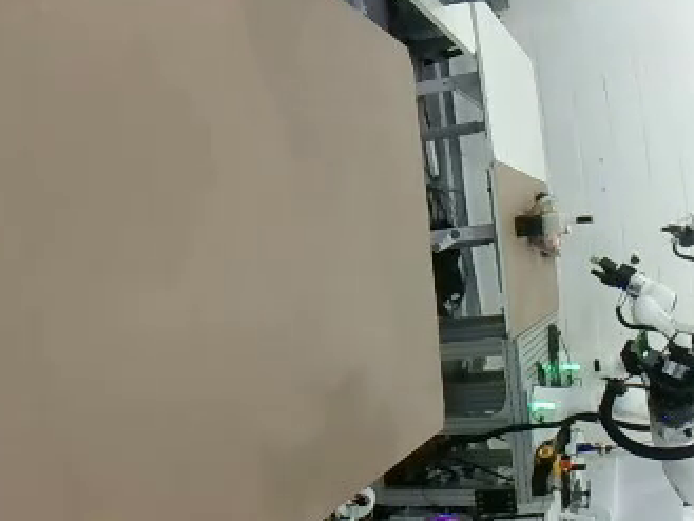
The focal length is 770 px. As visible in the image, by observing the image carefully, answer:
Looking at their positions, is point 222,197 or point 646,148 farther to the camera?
point 646,148

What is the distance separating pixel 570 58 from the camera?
4.11 meters

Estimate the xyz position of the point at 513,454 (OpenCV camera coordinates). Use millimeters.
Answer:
(569, 654, 2509)

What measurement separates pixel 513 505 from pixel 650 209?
2036 millimetres

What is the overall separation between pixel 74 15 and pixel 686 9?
4129 millimetres

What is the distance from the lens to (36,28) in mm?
453

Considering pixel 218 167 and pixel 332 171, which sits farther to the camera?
pixel 332 171

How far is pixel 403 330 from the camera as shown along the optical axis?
3.377 ft

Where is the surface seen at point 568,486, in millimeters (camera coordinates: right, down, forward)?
(863, 865, 2801)

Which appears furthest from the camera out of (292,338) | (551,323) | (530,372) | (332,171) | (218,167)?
(551,323)

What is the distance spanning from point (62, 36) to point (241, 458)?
1.199 ft

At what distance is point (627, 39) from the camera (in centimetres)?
397.6

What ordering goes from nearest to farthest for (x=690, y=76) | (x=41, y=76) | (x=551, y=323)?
(x=41, y=76), (x=551, y=323), (x=690, y=76)

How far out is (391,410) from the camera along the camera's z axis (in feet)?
3.13

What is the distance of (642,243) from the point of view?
3913 millimetres

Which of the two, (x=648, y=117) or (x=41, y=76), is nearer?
(x=41, y=76)

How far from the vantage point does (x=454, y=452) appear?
2.75 m

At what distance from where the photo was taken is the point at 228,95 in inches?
26.33

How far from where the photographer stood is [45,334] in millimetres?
441

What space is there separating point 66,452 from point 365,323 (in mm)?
504

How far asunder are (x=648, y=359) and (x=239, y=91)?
67.2cm

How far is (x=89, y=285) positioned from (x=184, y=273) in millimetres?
110

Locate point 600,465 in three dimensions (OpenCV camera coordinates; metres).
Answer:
(1.006, 0.797, 2.849)
